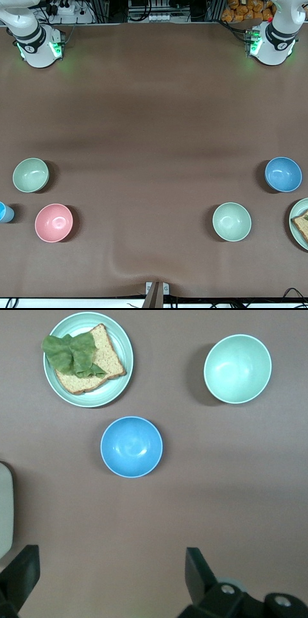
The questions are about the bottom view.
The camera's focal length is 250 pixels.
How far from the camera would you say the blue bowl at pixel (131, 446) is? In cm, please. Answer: 58.9 centimeters.
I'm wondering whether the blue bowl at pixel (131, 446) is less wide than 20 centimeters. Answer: Yes.
